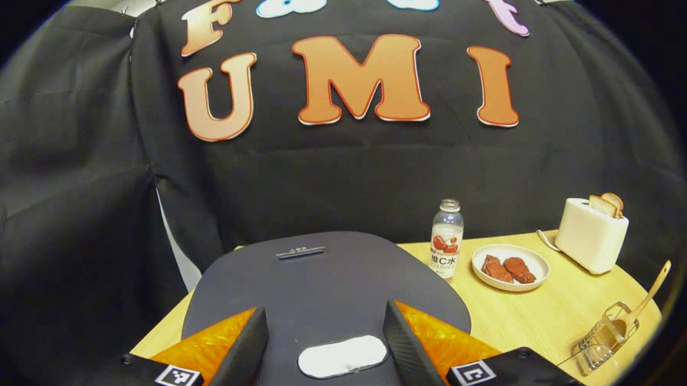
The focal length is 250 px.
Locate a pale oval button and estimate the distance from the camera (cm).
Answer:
[343, 357], 11.2 cm

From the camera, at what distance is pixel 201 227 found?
2.810ft

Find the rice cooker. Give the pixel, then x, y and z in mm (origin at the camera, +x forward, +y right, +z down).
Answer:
[320,287], at (187, -18, 88)

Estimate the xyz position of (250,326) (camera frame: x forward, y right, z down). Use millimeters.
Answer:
(108, -49, 82)

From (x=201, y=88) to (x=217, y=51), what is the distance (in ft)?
0.520

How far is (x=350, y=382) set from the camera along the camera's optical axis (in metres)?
0.092

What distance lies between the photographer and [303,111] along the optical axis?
2.136 feet

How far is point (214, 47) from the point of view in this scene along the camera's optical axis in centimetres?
59.7

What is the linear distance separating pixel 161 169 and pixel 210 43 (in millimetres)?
569

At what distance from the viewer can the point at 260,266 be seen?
0.223 m

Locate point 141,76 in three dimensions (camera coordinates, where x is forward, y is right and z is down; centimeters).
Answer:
(61.4, -77.7, -56.2)

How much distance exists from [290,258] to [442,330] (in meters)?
0.175

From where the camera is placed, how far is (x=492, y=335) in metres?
0.289

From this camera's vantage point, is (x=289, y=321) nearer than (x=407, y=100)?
Yes

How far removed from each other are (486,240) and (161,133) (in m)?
1.208

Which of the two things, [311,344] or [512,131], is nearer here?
[311,344]

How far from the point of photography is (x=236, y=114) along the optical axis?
66.7 centimetres

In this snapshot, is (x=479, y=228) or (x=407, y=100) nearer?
(x=407, y=100)

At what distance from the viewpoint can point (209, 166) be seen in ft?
2.438
